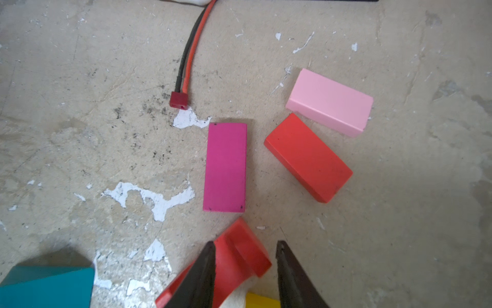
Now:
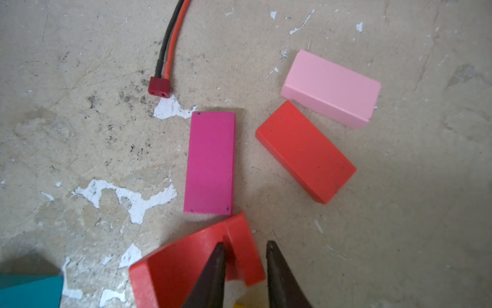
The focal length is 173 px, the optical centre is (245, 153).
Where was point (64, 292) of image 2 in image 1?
[96, 283]
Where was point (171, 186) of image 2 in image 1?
[190, 188]
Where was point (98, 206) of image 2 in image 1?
[124, 206]
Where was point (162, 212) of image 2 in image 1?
[182, 210]
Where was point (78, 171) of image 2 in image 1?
[106, 175]
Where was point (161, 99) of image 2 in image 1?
[180, 111]
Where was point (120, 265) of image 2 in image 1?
[145, 258]
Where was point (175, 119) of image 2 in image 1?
[192, 129]
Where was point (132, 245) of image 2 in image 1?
[155, 240]
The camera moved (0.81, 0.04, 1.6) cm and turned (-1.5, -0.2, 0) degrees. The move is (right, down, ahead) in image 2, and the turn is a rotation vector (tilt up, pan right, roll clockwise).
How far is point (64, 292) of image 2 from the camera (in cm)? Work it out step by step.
Same point in image 1: (96, 283)
Lens distortion: small, but non-square pixels can throw off triangulation
Depth by eye: about 10.7 cm
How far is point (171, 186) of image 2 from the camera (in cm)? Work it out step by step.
Same point in image 1: (190, 188)
Lens distortion: small
Without the rotation = (190, 188) rotated by (1.5, 0.2, 0) degrees = (191, 183)
Parallax in x = 191 - 171 = 20 px
Pixels from centre = 191 - 245 = -54 px
Depth = (focal length * move right - pixels from centre * move ahead) / parallax = (173 * 0.81 - (-54) * 1.6) / 20 = (140.13 - (-86.4)) / 20 = 226.53 / 20 = 11.3 cm
